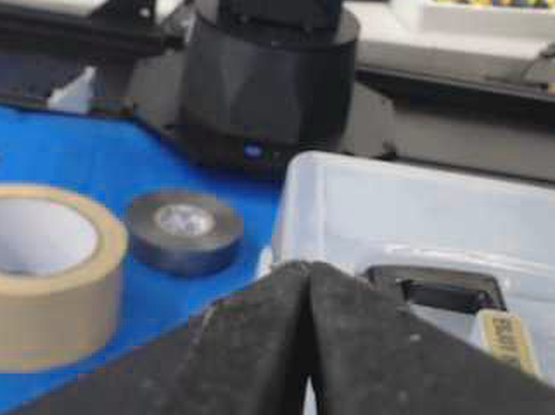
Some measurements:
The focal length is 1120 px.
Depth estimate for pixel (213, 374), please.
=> approximately 10.5cm
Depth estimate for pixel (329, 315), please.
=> approximately 12.5cm
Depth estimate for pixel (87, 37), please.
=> approximately 96.4cm
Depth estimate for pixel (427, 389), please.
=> approximately 9.9cm
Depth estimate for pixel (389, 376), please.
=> approximately 10.4cm
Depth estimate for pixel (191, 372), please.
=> approximately 10.6cm
